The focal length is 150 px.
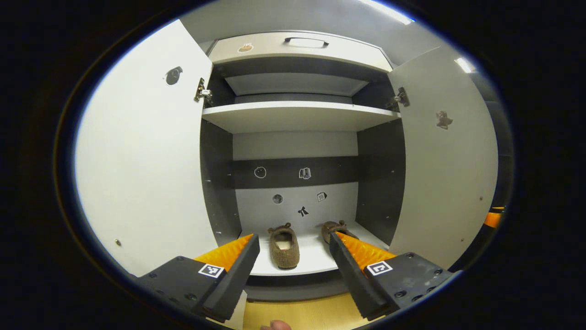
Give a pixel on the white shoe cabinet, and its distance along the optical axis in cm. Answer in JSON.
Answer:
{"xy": [297, 117], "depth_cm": 36.3}

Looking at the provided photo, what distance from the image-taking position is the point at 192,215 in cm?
20.8

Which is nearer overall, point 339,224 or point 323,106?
point 323,106

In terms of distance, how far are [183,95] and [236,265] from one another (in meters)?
0.279

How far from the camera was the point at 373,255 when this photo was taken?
8.2 centimetres

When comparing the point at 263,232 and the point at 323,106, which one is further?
the point at 263,232

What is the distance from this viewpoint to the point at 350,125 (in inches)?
18.11

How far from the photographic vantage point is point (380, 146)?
0.421 meters

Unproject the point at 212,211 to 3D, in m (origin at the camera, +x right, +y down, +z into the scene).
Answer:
(-0.196, 0.128, 0.306)

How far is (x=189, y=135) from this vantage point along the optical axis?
213 millimetres

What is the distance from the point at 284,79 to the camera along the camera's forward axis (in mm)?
433

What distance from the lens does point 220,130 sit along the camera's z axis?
1.300ft

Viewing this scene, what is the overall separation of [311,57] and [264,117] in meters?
0.239

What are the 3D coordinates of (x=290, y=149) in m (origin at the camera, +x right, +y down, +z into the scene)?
(-0.009, -0.070, 0.548)

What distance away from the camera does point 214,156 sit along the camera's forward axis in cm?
34.9

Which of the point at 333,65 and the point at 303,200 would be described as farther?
the point at 303,200

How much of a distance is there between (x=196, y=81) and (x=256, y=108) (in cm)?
15.1

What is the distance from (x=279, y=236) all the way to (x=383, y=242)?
355mm
